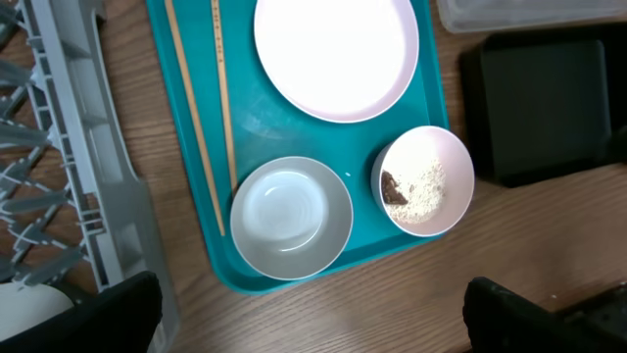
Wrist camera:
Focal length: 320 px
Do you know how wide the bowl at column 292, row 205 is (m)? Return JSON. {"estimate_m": 0.126}
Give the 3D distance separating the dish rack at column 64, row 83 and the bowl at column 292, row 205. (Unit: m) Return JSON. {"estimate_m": 0.220}
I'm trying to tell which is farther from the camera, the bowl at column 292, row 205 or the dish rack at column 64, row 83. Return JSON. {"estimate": "bowl"}
